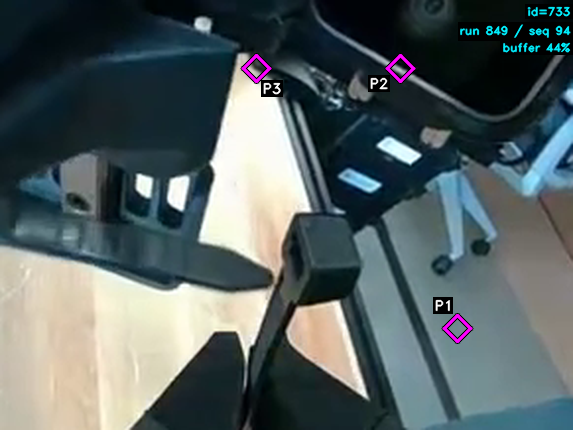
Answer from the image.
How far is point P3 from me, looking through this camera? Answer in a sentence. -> The depth of point P3 is 16.1 inches.
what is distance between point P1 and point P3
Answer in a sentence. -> A straight line from point P1 to point P3 would be 64.2 inches long.
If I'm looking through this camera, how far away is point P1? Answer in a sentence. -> The distance from the camera to point P1 is 75.0 inches.
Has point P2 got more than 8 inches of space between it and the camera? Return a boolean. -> false
